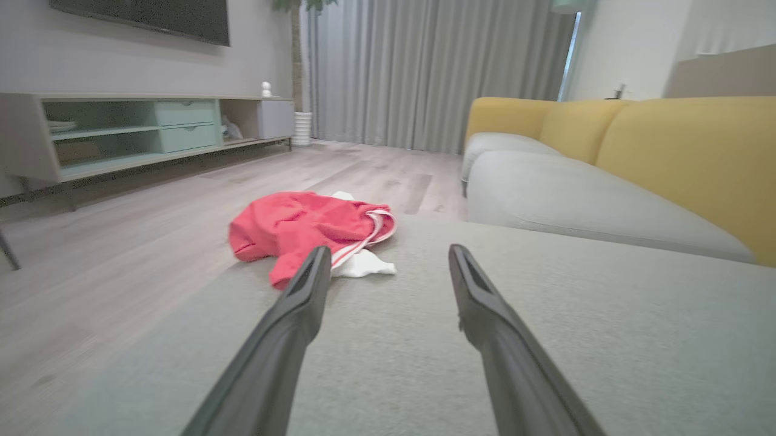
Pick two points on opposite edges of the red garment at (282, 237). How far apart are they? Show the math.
Real size ≈ 18.3 cm
Edges: (237, 257), (367, 203)
Size in the image = √((367 - 237)² + (257 - 203)²) = 141 px
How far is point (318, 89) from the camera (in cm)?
376.3
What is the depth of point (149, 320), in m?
0.754
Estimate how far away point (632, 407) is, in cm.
19.7
